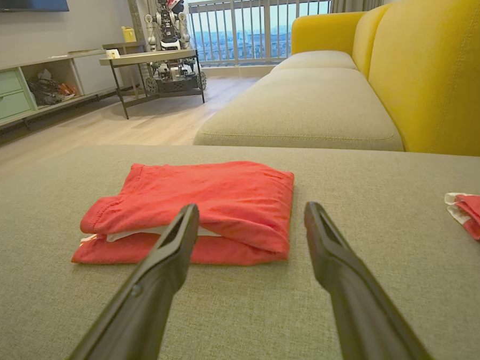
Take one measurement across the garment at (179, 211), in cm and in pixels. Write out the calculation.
Actual size ≈ 20.5 cm
Opposite edges: (88, 211), (289, 213)
Size in pixels = sqrt((289 - 88)^2 + (213 - 211)^2) = 201 px
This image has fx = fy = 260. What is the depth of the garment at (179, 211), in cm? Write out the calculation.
Distance from the camera = focal length * actual size / size in pixels = 260 * 20.5 / 201 = 26.5 cm
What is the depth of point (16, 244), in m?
0.301
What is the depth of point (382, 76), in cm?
102.3
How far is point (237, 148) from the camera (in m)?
0.503
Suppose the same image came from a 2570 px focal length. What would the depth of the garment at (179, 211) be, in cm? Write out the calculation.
Distance from the camera = focal length * actual size / size in pixels = 2570 * 20.5 / 201 = 262.1 cm
